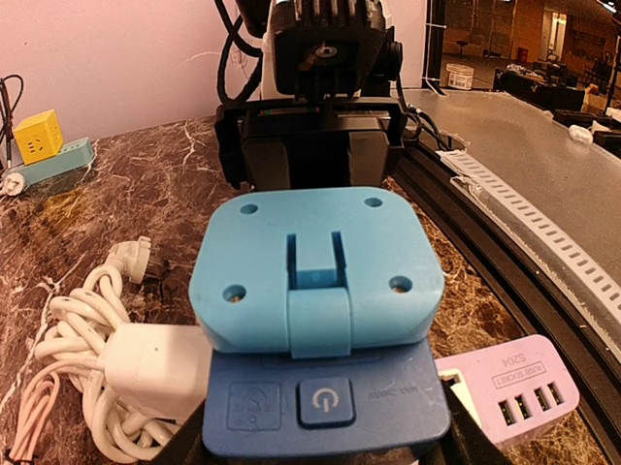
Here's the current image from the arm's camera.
Which is closest to the camera between the surface at (x=441, y=227) and the surface at (x=297, y=198)?
the surface at (x=297, y=198)
Depth reading at the surface at (x=526, y=54)?
161.5 in
The surface at (x=441, y=227) is how far from the surface at (x=91, y=27)?
26.4 in
the depth at the surface at (x=91, y=27)?
18.0 in
Estimate depth: the surface at (x=446, y=260).
9.4 in
In the actual world, the surface at (x=592, y=256) is how far from the surface at (x=526, y=54)?
236.1 in
How much distance separates the camera from the surface at (x=592, y=256)?
8.8 in
